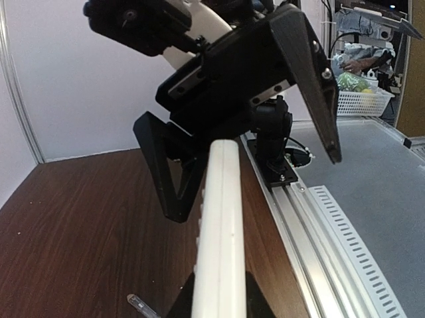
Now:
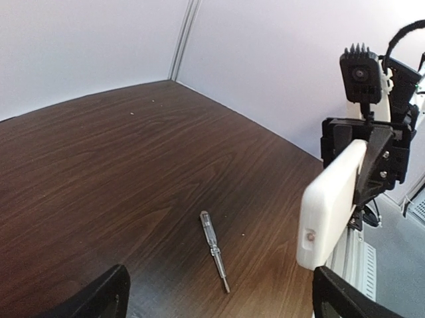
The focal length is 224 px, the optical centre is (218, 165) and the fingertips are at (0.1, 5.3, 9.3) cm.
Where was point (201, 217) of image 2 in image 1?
[131, 303]
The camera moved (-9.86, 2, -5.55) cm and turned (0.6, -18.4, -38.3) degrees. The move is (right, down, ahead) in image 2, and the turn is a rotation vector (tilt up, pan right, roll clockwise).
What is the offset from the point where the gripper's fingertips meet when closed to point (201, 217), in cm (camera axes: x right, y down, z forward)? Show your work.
Match in image 1: (131, 303)
Lens distortion: too large to triangulate
Depth ≈ 33.3 cm
Right of the camera ≈ -2.6 cm
Down from the camera ≈ 7.9 cm
From the fingertips = (right, down, depth) - fingertips = (-2.6, 7.9, 33.3) - (0.1, 5.3, 9.3) = (-2.7, 2.6, 24.0) cm
Between the fingers? no
